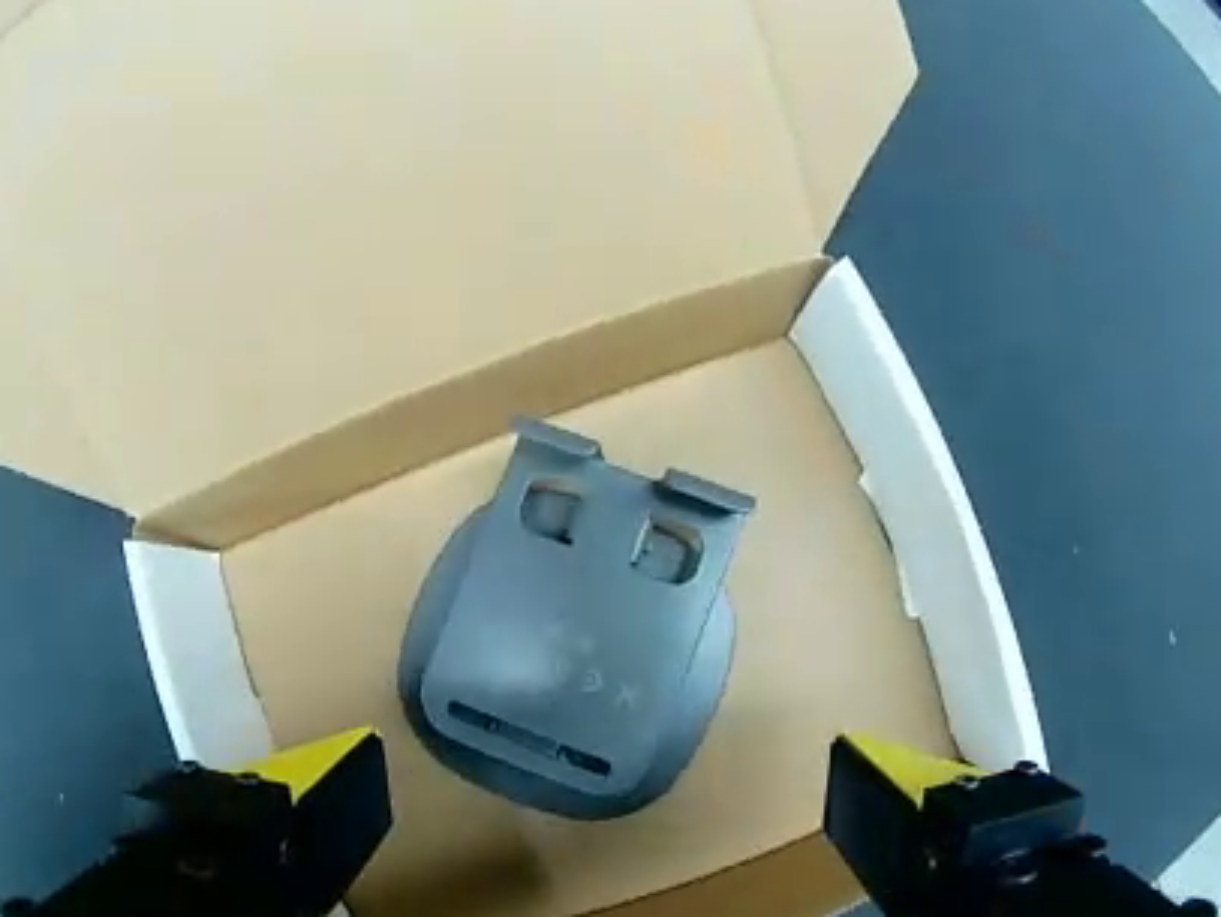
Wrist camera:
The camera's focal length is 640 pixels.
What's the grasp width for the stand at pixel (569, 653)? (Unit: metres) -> approximately 0.082 metres
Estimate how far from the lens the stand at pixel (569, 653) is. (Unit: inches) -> approximately 5.6 inches
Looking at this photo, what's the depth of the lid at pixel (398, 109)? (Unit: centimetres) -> approximately 10.3 centimetres
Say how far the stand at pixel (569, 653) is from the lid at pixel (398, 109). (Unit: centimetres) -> approximately 12.4 centimetres
